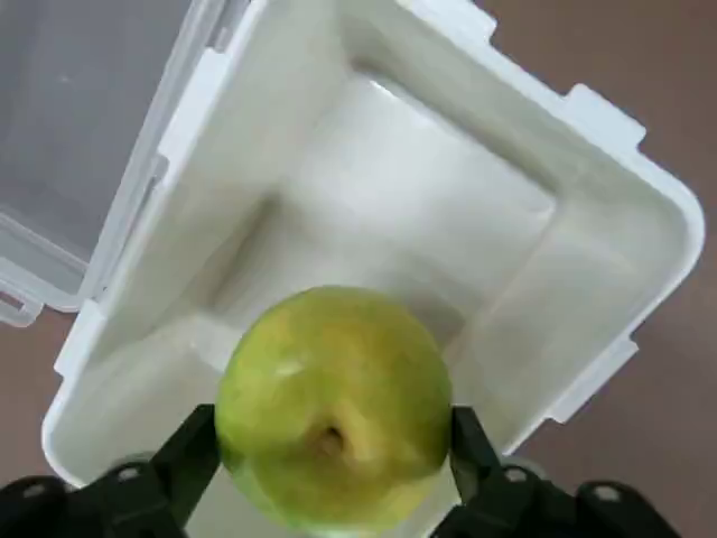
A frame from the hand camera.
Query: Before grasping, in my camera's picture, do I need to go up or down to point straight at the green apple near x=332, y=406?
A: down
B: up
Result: B
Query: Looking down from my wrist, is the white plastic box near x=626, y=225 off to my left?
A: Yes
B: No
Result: B
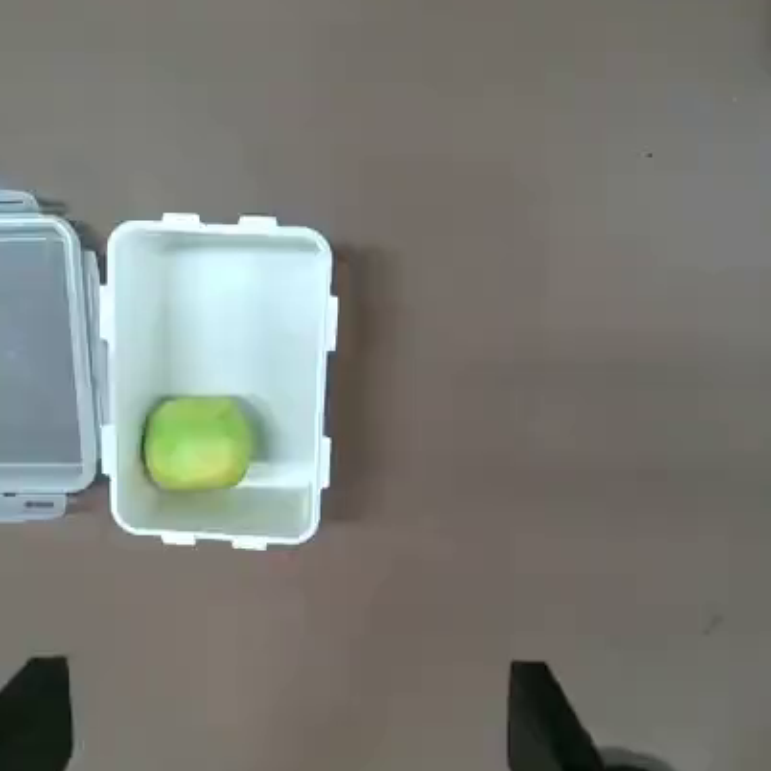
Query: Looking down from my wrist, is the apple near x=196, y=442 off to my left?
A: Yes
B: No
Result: A
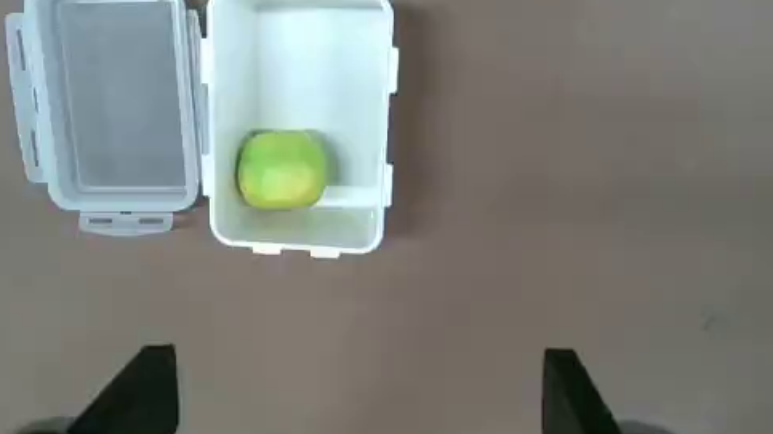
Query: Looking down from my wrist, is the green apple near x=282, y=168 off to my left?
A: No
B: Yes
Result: B
